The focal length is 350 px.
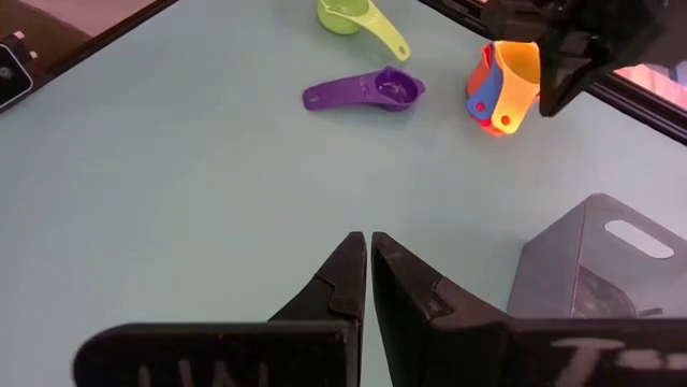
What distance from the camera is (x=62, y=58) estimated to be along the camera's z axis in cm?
32.0

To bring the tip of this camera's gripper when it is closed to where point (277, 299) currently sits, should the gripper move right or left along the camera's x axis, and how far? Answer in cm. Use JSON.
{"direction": "left", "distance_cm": 5.8}

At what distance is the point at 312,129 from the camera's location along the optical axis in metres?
0.35

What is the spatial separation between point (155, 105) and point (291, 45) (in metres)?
0.17

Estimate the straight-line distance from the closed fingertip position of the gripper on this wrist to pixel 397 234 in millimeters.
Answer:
209

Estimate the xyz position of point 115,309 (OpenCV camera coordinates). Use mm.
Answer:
(-153, 80, 236)

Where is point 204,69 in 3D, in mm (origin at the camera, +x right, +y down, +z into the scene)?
(-139, -124, 354)

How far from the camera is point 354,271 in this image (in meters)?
0.08

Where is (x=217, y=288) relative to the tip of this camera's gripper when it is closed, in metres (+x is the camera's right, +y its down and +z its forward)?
(-0.102, 0.053, 0.148)

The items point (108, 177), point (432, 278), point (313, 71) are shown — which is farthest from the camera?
point (313, 71)

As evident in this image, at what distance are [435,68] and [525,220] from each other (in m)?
0.21

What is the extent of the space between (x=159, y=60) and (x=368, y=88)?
0.698 feet

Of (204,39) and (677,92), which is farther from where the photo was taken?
(677,92)

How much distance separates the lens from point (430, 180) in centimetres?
35.3

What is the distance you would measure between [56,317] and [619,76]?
714mm

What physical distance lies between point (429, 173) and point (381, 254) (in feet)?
0.93

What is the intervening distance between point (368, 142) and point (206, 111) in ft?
0.53

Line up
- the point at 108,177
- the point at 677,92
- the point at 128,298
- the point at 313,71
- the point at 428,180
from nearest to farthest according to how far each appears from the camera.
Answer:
1. the point at 128,298
2. the point at 108,177
3. the point at 428,180
4. the point at 313,71
5. the point at 677,92

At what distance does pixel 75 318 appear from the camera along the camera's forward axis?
0.23m

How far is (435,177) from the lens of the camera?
1.163ft

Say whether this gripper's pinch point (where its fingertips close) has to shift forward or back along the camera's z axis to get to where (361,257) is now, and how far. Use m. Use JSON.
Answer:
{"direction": "back", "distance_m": 0.023}

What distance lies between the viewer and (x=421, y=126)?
0.39 metres

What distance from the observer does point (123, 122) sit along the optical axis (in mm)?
305

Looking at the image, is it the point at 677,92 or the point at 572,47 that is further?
the point at 677,92

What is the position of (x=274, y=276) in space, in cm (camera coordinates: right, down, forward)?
(-5.2, 6.6, 27.1)

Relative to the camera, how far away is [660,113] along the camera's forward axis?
19.54 inches
